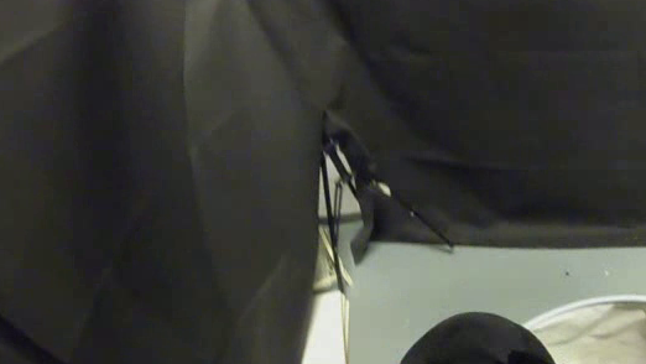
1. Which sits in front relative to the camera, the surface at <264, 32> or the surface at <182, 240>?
The surface at <182, 240>.
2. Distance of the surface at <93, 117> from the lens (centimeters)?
56.8 centimeters.
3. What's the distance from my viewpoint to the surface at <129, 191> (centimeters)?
62.4 centimeters.
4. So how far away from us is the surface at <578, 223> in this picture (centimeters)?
88.2 centimeters.
